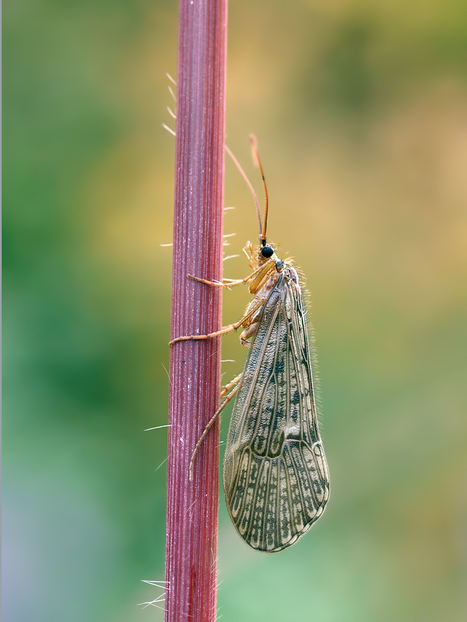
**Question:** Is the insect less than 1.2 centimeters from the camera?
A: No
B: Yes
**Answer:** A

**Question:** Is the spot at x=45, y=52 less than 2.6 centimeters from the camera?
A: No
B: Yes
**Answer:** A

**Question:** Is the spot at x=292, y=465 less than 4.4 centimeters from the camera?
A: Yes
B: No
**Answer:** A

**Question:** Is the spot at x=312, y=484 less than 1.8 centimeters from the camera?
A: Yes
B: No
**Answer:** B

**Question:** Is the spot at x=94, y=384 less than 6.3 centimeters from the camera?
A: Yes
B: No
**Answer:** A

